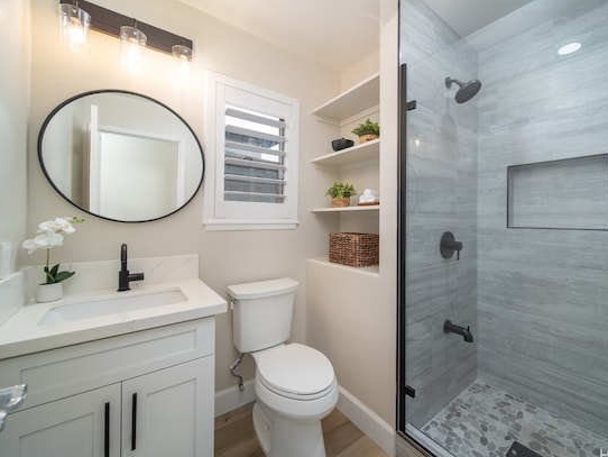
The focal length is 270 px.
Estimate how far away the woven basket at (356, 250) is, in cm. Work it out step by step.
Edges: (328, 249), (379, 249)
True size ≈ 33.2 cm
Size in the image = 379 − 328 = 51 px
Distance = focal length × true size ÷ size in the image = 270 × 33.2 ÷ 51 = 175.8 cm
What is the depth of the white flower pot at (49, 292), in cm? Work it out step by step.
Edges: (36, 292), (63, 292)
True size ≈ 11.6 cm
Size in the image = 63 − 36 = 27 px
Distance = focal length × true size ÷ size in the image = 270 × 11.6 ÷ 27 = 116.0 cm
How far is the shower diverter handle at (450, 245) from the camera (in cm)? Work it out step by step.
Edges: (449, 231), (449, 259)
True size ≈ 17.4 cm
Size in the image = 259 − 231 = 28 px
Distance = focal length × true size ÷ size in the image = 270 × 17.4 ÷ 28 = 167.8 cm
